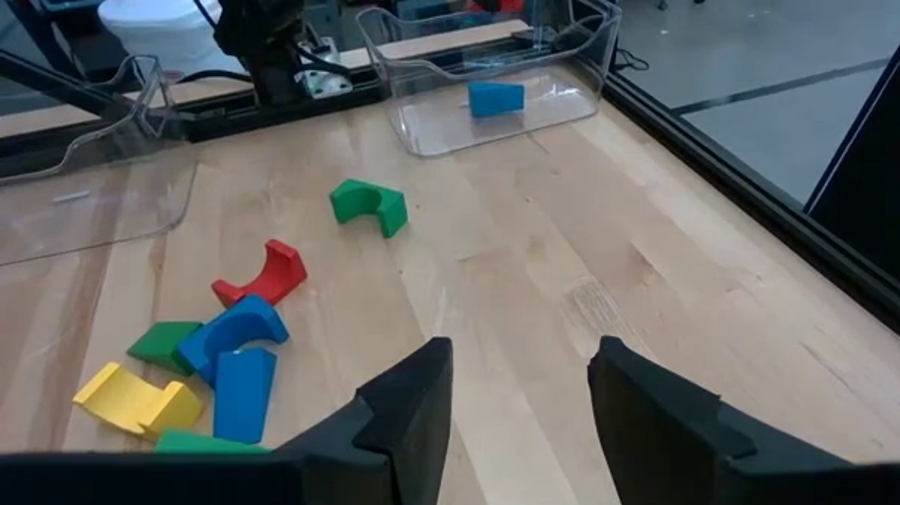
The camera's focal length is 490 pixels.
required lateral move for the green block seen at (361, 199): left
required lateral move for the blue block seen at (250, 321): left
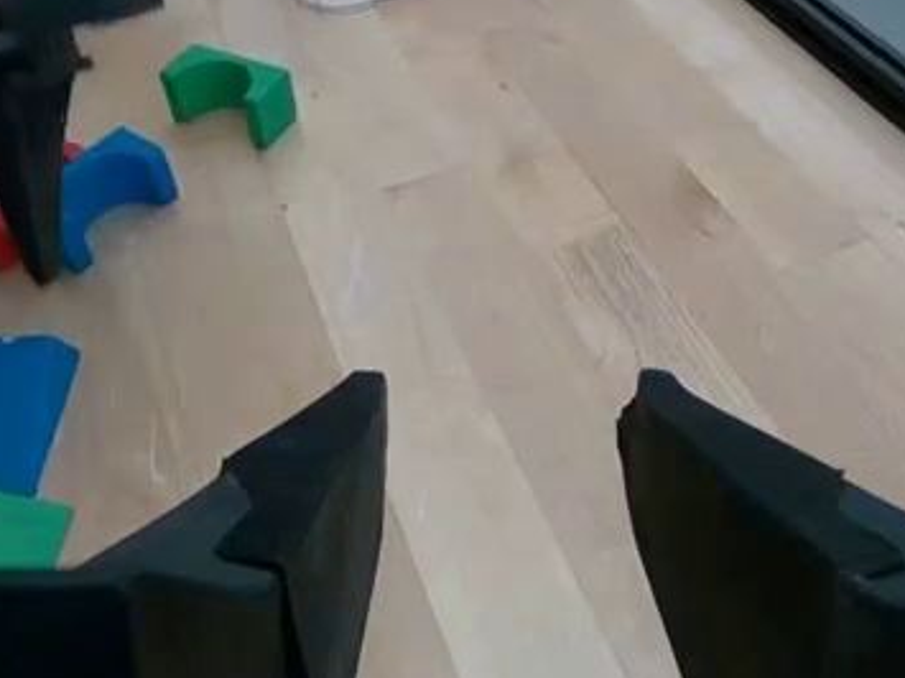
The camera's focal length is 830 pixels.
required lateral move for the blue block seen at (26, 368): left
